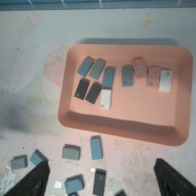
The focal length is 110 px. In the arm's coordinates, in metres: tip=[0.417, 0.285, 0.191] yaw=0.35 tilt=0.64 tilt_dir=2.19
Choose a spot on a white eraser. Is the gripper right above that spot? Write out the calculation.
White eraser: pixel (105, 99)
Spot straight below the gripper: (113, 136)
Offset right in the image ≈ -0.017 m
Offset up in the image ≈ 0.082 m
Image right, in the arm's axes = (cos(yaw), sin(yaw)) = (cos(0.35), sin(0.35)) = (0.939, 0.343)
Image up, in the arm's axes = (-sin(yaw), cos(yaw)) = (-0.343, 0.939)
Move = offset right × image right + offset up × image up = -0.017 × (0.939, 0.343) + 0.082 × (-0.343, 0.939) = (-0.044, 0.071) m
Target = tip + move = (0.417, 0.285) + (-0.044, 0.071) = (0.373, 0.356) m
Distance to move = √((-0.044)² + 0.071²) = 0.084 m
Lined up (within 0.02 m)? 0.084 ≥ 0.02, so no
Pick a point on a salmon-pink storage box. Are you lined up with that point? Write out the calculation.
Salmon-pink storage box: pixel (185, 95)
Spot straight below the gripper: (113, 136)
Offset right in the image ≈ 0.151 m
Offset up in the image ≈ 0.083 m
Image right, in the arm's axes = (cos(yaw), sin(yaw)) = (cos(0.35), sin(0.35)) = (0.939, 0.343)
Image up, in the arm's axes = (-sin(yaw), cos(yaw)) = (-0.343, 0.939)
Move = offset right × image right + offset up × image up = 0.151 × (0.939, 0.343) + 0.083 × (-0.343, 0.939) = (0.113, 0.130) m
Target = tip + move = (0.417, 0.285) + (0.113, 0.130) = (0.530, 0.415) m
Distance to move = √(0.113² + 0.130²) = 0.172 m
Lined up (within 0.02 m)? 0.172 ≥ 0.02, so no
